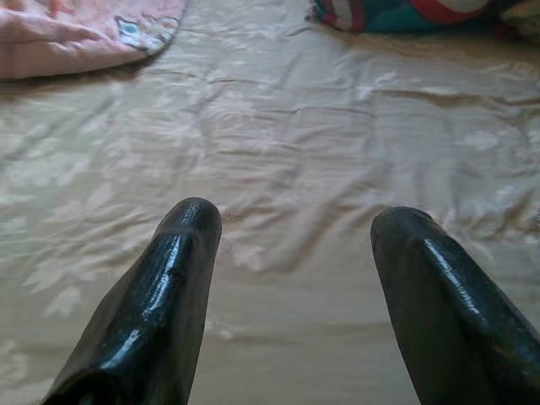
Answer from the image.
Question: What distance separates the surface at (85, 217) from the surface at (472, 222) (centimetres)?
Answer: 46.4 cm

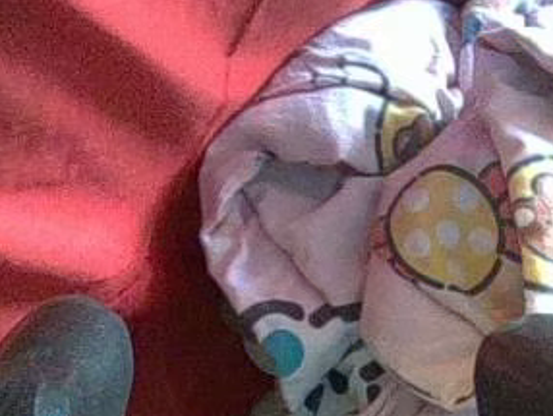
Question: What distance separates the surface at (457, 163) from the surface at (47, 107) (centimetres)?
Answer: 22.3 cm

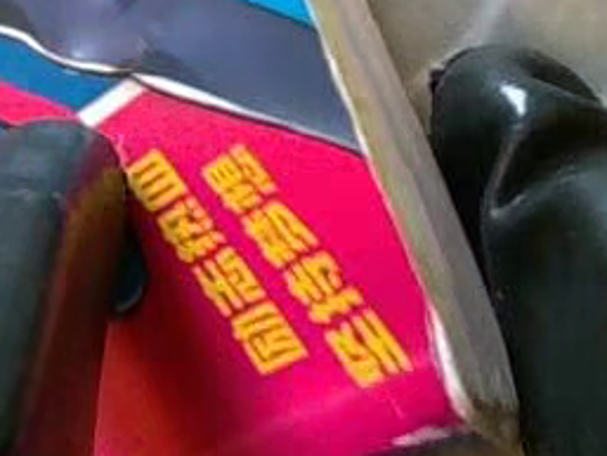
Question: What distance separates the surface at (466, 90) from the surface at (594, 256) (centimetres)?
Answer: 2.9 cm

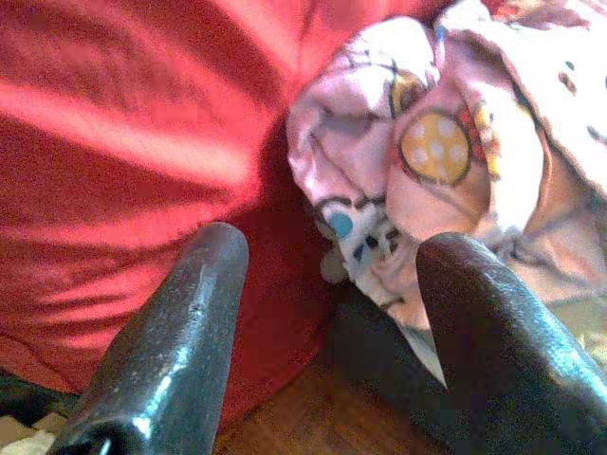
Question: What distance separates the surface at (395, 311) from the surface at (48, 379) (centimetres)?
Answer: 33.0 cm

